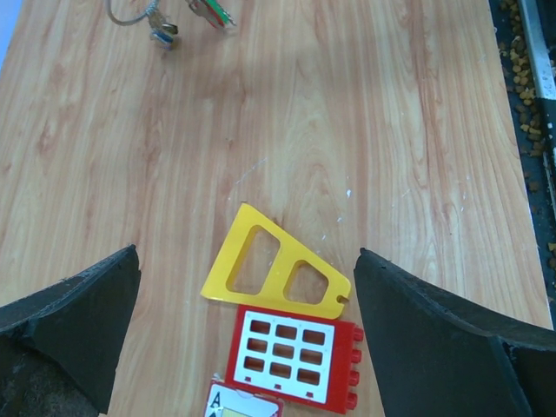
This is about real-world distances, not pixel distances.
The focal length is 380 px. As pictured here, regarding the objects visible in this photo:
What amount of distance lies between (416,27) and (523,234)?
0.226m

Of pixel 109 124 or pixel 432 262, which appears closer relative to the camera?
pixel 432 262

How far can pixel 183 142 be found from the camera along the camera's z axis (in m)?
0.428

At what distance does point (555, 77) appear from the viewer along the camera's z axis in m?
0.332

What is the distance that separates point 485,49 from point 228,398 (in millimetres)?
383

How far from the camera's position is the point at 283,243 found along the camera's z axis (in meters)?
0.335

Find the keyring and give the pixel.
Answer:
[123,16]

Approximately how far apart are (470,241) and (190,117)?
0.316 metres

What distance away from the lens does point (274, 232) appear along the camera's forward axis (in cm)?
34.2

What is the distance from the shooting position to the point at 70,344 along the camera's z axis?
8.7 cm

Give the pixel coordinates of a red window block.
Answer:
[294, 355]

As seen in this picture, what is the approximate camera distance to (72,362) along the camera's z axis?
3.46 inches

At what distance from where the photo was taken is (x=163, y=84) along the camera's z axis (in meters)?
0.469

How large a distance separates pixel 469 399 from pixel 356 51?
38.3 cm

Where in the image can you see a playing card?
(241, 405)

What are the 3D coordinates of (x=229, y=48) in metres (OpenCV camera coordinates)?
(-0.060, -0.195, 0.455)

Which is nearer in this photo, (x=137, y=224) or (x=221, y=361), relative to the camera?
(x=221, y=361)

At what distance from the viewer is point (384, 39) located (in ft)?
1.290

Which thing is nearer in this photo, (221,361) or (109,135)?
(221,361)

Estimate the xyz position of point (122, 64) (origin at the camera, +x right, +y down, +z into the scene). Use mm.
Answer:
(-216, -200, 507)
